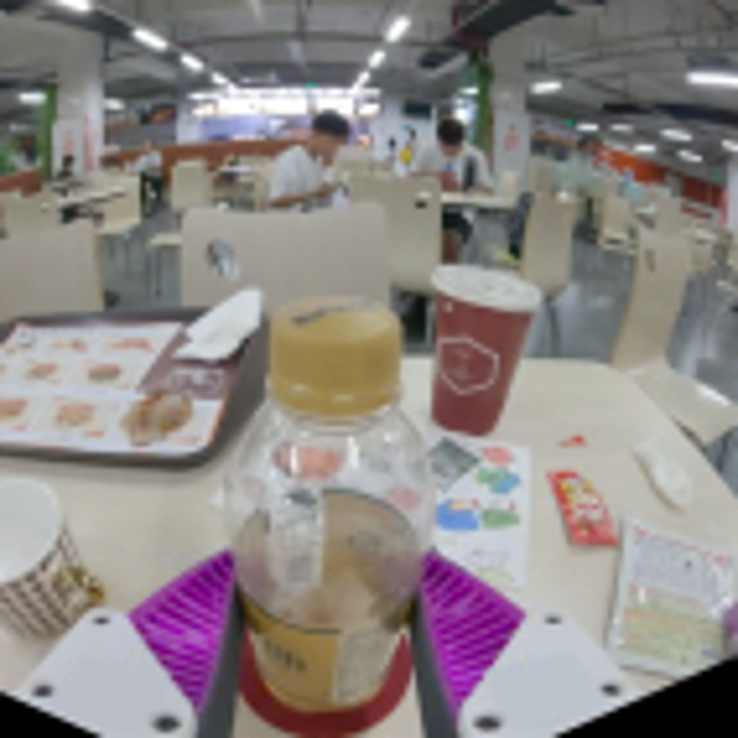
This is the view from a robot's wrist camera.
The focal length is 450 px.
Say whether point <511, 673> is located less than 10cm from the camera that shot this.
yes
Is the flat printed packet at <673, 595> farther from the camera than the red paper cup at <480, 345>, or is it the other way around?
The red paper cup, by depth.
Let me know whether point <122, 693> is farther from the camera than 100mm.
no
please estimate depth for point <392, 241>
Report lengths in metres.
1.631m, roughly.
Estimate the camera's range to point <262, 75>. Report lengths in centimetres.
Close to 667.3cm.
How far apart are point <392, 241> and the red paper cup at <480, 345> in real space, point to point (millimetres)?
Roughly 1372mm.
